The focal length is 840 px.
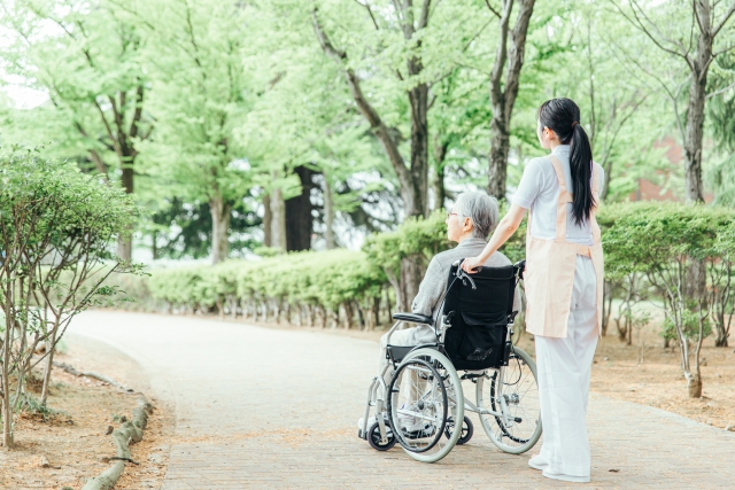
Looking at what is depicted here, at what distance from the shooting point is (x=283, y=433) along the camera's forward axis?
19.0 ft

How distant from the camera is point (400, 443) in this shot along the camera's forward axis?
4.89 m

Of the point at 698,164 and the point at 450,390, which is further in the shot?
the point at 698,164

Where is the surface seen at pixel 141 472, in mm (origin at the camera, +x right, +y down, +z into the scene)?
(-1239, 1249, 4613)

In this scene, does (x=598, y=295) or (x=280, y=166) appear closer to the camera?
(x=598, y=295)

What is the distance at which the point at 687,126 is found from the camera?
12523mm

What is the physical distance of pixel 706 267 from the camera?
926 centimetres

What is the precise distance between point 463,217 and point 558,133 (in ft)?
2.57

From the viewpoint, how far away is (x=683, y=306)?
26.9 feet

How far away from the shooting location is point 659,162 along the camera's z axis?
25312mm

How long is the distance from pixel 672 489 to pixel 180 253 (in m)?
33.4

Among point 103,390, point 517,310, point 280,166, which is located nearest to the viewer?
point 517,310

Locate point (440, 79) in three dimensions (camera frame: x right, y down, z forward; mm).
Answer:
(1312, -2976, 15117)

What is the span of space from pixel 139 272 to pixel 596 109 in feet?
51.0

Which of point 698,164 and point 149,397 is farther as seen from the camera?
point 698,164

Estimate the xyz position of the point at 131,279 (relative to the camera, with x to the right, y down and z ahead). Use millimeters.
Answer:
(-7426, 1084, 26438)

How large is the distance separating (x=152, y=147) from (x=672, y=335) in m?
17.8

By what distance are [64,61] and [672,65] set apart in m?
16.8

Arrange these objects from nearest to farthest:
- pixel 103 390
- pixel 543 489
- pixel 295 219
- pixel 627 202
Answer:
pixel 543 489, pixel 103 390, pixel 627 202, pixel 295 219

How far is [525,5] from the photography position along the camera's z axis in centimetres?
1106

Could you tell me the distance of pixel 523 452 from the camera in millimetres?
4957

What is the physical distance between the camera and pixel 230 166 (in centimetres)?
2428

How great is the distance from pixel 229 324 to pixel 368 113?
22.0ft
